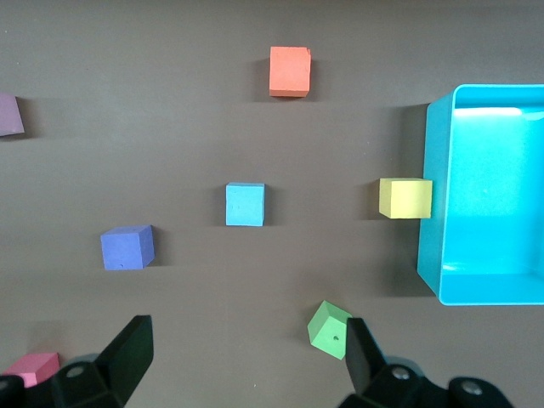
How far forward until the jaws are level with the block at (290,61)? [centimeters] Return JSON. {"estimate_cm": 34.3}
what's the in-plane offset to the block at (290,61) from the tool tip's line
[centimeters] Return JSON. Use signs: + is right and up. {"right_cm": 3.8, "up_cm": 23.1}
